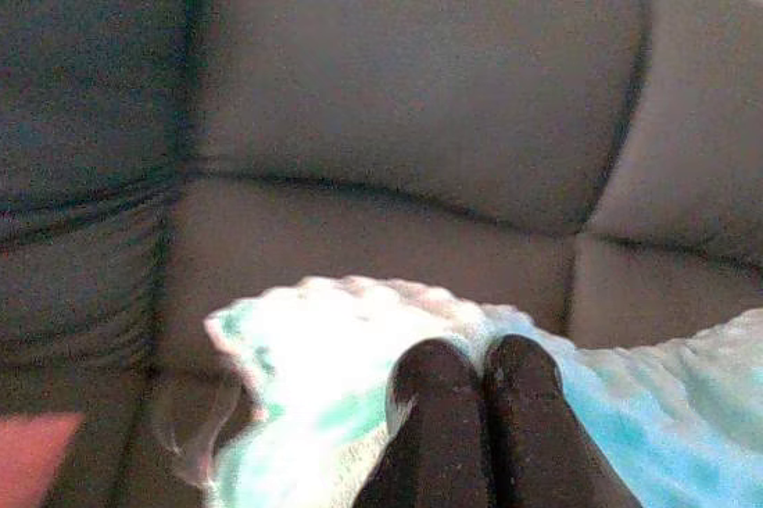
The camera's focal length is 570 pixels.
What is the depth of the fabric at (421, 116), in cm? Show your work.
Physical size ≈ 53.1 cm
Opposite edges: (194, 116), (626, 116)
Size in pixels = 626 - 194 = 432 px
Distance from the camera = focal length · physical size / size in pixels = 570 · 53.1 / 432 = 70.1 cm
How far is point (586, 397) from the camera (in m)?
0.119
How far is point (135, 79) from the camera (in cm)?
56.4
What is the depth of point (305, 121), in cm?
62.3
